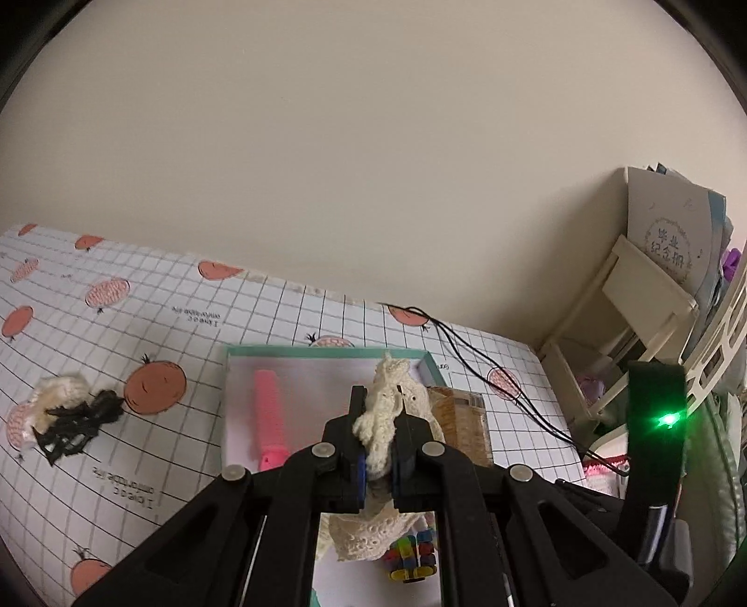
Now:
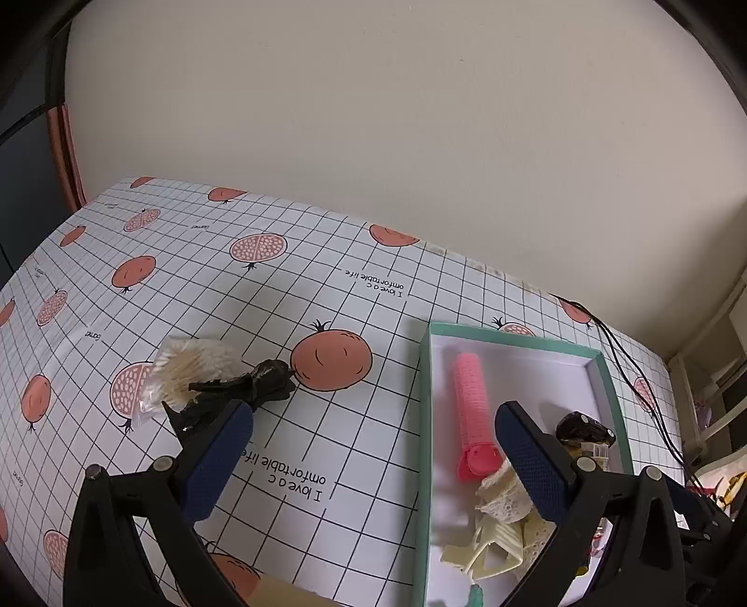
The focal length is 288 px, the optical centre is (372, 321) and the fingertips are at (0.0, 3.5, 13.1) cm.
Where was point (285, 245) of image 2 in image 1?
[127, 288]
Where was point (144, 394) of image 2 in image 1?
[25, 426]
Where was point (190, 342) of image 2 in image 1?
[52, 381]
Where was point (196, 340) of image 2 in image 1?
[56, 379]
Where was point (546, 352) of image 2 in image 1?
[360, 360]
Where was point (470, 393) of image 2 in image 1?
[267, 406]
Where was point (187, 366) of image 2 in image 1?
[50, 401]
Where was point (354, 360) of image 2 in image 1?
[171, 386]
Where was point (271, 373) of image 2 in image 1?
[105, 400]
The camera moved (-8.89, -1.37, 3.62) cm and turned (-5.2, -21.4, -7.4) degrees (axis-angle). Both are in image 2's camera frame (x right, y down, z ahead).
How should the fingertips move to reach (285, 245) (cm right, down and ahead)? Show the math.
Same point in image 1: (127, 288)
Lens distortion: too large to triangulate
Depth by eye ≈ 33.6 cm
Right of the camera ≈ -10.7 cm
Down from the camera ≈ -9.4 cm
Offset = (right, down, depth) - fingertips = (-10.7, -9.4, 33.6) - (0.0, 3.5, 13.1) = (-10.7, -12.9, 20.5) cm
Between the fingers? no
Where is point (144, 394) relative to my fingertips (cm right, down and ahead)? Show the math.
Same point in image 1: (25, 426)
Lens distortion: too large to triangulate
Depth by eye ≈ 16.2 cm
Right of the camera ≈ -17.2 cm
Down from the camera ≈ 5.5 cm
Offset = (right, down, depth) - fingertips = (-17.2, 5.5, 16.2) - (0.0, 3.5, 13.1) = (-17.2, 2.0, 3.1) cm
Between the fingers? no
